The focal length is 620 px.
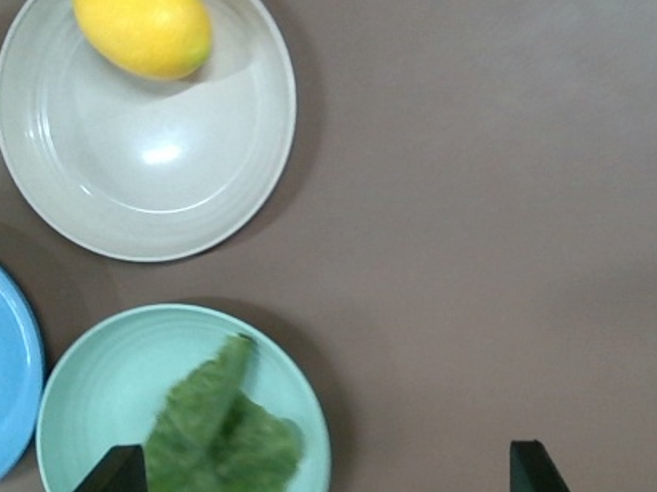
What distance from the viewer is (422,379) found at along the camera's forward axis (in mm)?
407

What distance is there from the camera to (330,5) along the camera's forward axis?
38.7 centimetres

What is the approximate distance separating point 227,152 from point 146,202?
0.209ft

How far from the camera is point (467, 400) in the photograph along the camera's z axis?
40.5 cm

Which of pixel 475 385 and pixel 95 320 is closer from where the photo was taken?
pixel 475 385

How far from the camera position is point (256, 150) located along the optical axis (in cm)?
39.1

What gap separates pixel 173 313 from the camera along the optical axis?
1.312 ft

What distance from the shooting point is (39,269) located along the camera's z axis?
434mm

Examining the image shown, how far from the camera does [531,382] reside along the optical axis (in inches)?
15.63

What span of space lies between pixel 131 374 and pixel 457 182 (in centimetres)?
25.0

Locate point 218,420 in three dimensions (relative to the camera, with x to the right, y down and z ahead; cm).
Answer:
(-7.0, 11.2, 40.5)

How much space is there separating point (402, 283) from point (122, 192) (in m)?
0.192

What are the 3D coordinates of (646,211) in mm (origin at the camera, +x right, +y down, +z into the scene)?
(199, -21, 373)

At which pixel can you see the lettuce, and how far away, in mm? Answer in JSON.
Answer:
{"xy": [221, 456], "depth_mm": 414}

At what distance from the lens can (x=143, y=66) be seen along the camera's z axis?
35.4 cm

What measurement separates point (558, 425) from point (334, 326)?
0.160m

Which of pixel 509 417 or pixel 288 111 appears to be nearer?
pixel 288 111

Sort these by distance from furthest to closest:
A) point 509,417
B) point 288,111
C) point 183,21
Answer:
point 509,417, point 288,111, point 183,21
